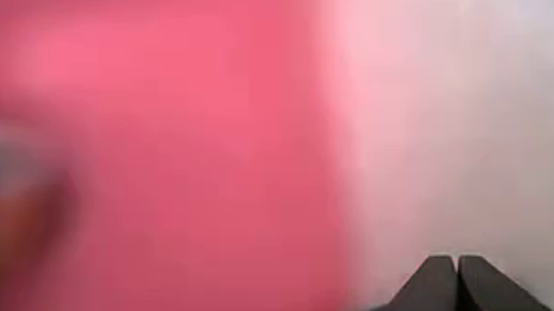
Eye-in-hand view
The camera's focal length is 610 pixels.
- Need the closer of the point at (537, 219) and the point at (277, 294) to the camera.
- The point at (537, 219).
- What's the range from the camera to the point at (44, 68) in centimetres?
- About 31 centimetres.
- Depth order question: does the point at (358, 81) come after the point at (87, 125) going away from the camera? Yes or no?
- No.
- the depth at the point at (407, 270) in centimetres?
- About 22 centimetres.
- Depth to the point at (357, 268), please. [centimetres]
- About 23 centimetres.
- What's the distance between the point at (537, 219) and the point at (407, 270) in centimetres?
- About 5 centimetres.
